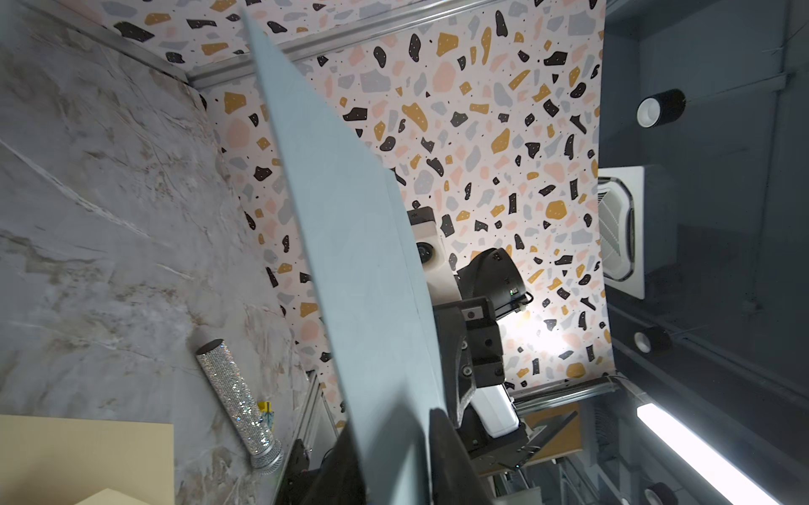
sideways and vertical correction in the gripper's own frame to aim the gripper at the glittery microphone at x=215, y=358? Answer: left 267mm / down 212mm
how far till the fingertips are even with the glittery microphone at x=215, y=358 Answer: 245mm
